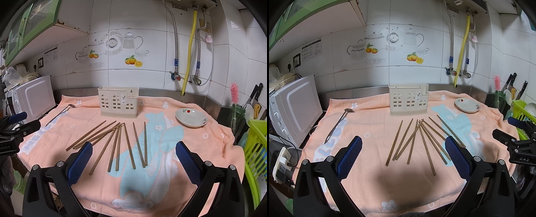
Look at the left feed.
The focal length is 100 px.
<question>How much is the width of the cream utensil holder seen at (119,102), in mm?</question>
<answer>189 millimetres.</answer>
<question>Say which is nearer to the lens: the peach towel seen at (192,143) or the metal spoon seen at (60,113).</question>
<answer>The peach towel.</answer>
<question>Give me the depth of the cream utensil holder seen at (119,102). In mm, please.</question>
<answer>475 millimetres.</answer>
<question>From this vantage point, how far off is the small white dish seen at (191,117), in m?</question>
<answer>0.499 metres.</answer>
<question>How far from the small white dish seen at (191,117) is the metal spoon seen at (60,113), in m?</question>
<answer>0.747 metres.</answer>
